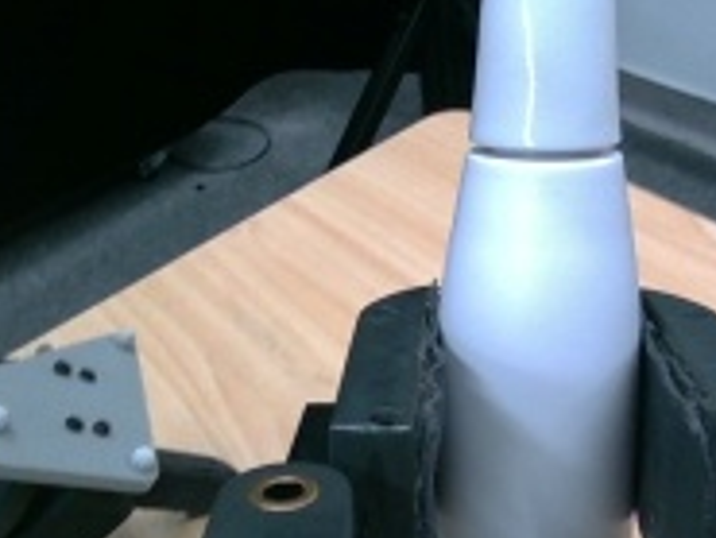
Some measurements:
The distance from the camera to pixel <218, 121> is six feet.
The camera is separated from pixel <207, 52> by five feet.
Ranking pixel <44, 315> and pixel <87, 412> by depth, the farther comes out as pixel <44, 315>.
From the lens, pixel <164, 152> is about five feet away.
